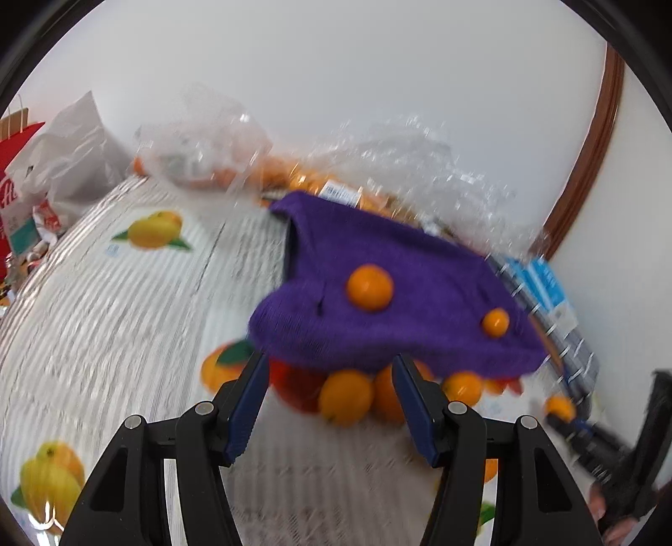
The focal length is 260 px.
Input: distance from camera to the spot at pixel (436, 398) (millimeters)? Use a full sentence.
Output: The distance from the camera to the spot at pixel (436, 398) is 80 mm.
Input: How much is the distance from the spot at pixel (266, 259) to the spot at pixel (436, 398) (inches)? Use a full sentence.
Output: As the crow flies, the spot at pixel (266, 259) to the spot at pixel (436, 398) is 7.7 in.
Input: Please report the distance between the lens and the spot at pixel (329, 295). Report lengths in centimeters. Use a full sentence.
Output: The spot at pixel (329, 295) lies at roughly 22.1 cm from the camera.
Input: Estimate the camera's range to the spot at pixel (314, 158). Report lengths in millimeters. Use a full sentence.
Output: In this image, the depth of the spot at pixel (314, 158) is roughly 377 mm.
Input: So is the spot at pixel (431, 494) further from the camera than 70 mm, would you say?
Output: yes
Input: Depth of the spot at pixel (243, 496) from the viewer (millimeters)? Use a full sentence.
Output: The depth of the spot at pixel (243, 496) is 93 mm.
